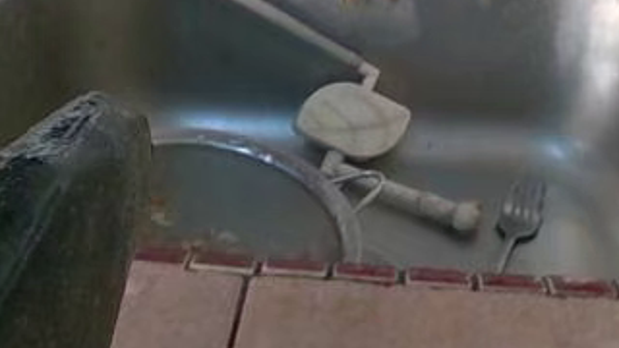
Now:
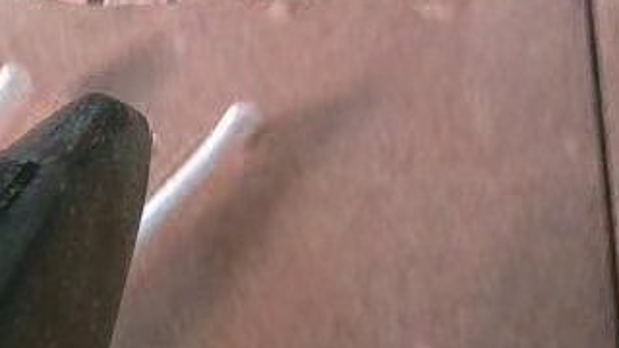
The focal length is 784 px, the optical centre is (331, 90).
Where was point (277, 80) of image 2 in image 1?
out of view
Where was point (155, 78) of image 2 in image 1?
out of view
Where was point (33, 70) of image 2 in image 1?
out of view
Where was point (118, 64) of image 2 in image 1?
out of view
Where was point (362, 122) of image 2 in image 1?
out of view
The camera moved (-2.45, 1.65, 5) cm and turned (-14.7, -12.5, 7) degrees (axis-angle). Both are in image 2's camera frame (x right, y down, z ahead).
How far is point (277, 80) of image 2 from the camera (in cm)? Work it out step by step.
In image 1: out of view, so can't triangulate
Depth by eye: about 15.0 cm
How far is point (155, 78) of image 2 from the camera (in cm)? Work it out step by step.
In image 1: out of view, so can't triangulate
Depth by eye: about 15.8 cm
